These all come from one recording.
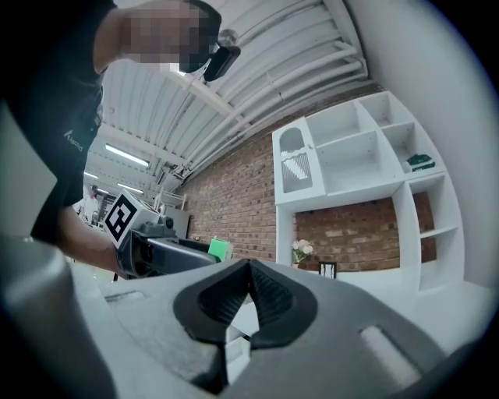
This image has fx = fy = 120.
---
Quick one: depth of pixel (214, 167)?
It's about 2.32 m away.
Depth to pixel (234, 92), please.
Somewhere near 1.40 m.
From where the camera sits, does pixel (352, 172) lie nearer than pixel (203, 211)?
yes
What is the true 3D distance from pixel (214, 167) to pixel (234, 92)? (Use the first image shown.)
About 1.41 m, straight-line.
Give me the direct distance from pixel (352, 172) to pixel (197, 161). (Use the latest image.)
Approximately 2.62 m.
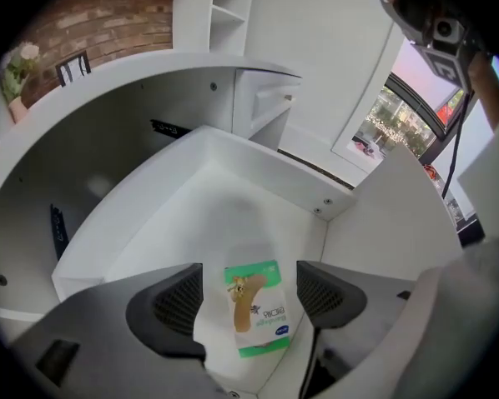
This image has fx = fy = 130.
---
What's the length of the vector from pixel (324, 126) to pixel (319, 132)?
Just about 0.06 m.
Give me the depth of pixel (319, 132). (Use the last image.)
I'd say 0.81 m.
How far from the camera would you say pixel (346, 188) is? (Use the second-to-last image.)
The depth is 0.69 m.
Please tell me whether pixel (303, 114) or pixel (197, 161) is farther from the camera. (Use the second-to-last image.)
pixel (197, 161)
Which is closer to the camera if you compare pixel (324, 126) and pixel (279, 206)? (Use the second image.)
The nearer one is pixel (279, 206).
